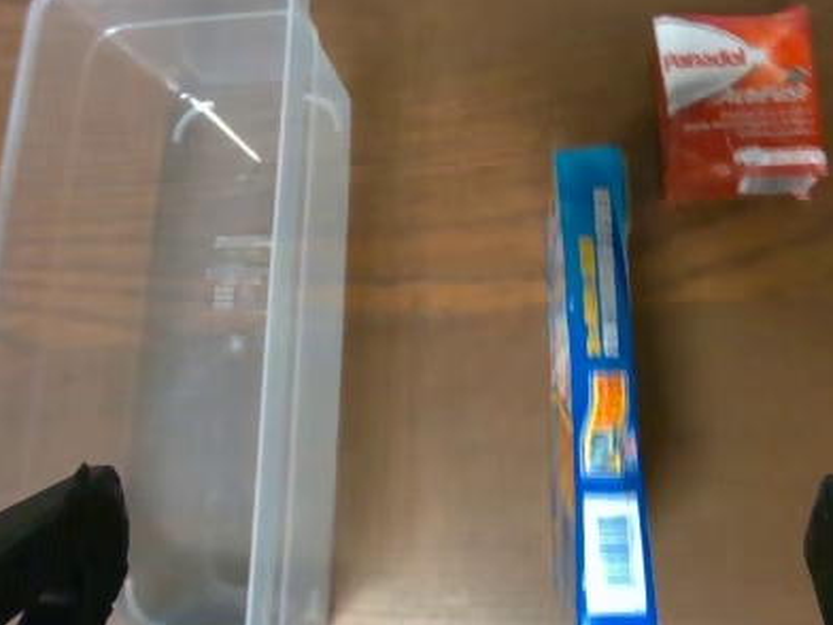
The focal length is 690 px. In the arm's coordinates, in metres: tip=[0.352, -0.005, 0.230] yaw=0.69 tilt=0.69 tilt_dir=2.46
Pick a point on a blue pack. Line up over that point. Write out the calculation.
Blue pack: pixel (602, 532)
Spot straight below the gripper: (548, 472)
Gap right in the image ≈ 0.021 m
Gap up in the image ≈ -0.015 m
Image right, in the arm's axes = (cos(yaw), sin(yaw)) = (cos(0.69), sin(0.69)) = (0.771, 0.637)
Image up, in the arm's axes = (-sin(yaw), cos(yaw)) = (-0.637, 0.771)
Move = gap right × image right + gap up × image up = 0.021 × (0.771, 0.637) + (-0.015) × (-0.637, 0.771) = (0.026, 0.002) m
Goal = tip + move = (0.352, -0.005) + (0.026, 0.002) = (0.378, -0.003) m
Length of the move = √(0.026² + 0.002²) = 0.026 m
Lined up before the move (within 0.02 m)? 0.026 ≥ 0.02, so no
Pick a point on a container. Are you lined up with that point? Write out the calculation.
Container: pixel (154, 364)
Spot straight below the gripper: (548, 472)
Gap right in the image ≈ -0.210 m
Gap up in the image ≈ 0.052 m
Image right, in the arm's axes = (cos(yaw), sin(yaw)) = (cos(0.69), sin(0.69)) = (0.771, 0.637)
Image up, in the arm's axes = (-sin(yaw), cos(yaw)) = (-0.637, 0.771)
Move = gap right × image right + gap up × image up = -0.210 × (0.771, 0.637) + 0.052 × (-0.637, 0.771) = (-0.195, -0.094) m
Goal = tip + move = (0.352, -0.005) + (-0.195, -0.094) = (0.157, -0.099) m
Length of the move = √((-0.195)² + (-0.094)²) = 0.216 m
Lined up (within 0.02 m)? 0.216 ≥ 0.02, so no
